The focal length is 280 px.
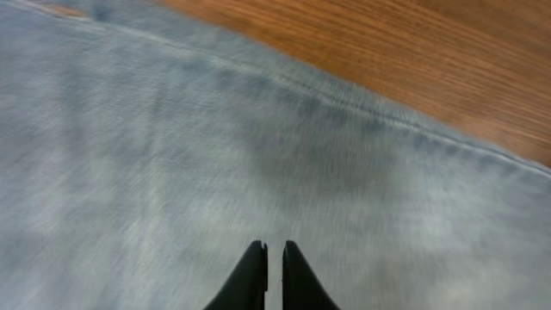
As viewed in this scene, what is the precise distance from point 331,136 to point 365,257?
7.7cm

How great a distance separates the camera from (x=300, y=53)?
12.7cm

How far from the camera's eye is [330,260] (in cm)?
15.8

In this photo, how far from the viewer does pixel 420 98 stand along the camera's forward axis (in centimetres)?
14.9

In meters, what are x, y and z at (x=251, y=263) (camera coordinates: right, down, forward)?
(-0.007, 0.029, 0.075)

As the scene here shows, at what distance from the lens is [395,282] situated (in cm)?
17.5

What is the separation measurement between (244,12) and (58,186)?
10.6cm

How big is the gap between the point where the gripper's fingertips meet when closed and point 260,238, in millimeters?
49

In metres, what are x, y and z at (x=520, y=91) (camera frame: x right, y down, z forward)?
(0.147, -0.039, 0.166)

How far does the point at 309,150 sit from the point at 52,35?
0.374 feet

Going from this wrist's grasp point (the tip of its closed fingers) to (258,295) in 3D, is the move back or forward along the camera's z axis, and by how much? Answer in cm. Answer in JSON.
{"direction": "back", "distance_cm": 2.0}

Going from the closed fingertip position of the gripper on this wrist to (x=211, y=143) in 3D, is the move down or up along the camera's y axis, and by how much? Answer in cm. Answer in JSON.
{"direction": "up", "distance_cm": 3.9}

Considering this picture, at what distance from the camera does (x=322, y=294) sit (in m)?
0.061

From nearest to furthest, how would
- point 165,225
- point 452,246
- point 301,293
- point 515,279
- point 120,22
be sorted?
point 301,293 → point 120,22 → point 165,225 → point 452,246 → point 515,279

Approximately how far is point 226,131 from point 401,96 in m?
0.092

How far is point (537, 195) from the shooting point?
191 mm

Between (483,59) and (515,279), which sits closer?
(483,59)

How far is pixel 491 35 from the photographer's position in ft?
0.499

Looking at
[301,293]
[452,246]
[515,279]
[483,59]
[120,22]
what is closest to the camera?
[301,293]

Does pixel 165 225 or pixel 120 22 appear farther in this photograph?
pixel 165 225

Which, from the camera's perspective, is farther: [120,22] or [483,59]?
[483,59]

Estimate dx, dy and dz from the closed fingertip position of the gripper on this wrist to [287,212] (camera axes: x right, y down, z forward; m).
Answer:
(0.007, -0.005, 0.049)

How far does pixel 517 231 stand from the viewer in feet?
0.638

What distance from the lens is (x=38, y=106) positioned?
106 mm

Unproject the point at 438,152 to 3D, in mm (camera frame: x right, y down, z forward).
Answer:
(94, -2, 161)

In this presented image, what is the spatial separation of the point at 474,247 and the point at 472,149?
71 mm

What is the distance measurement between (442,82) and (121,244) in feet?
0.593
